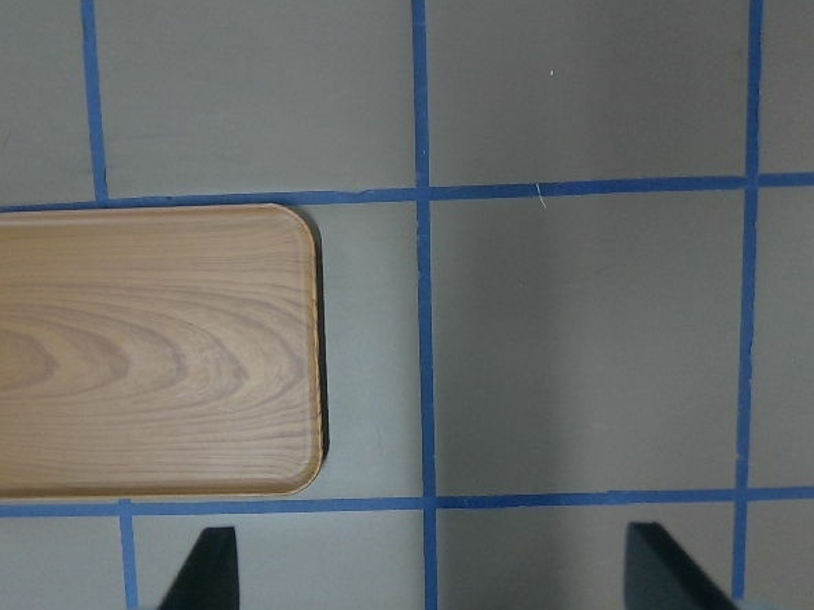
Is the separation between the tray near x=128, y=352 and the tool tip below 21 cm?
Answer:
No
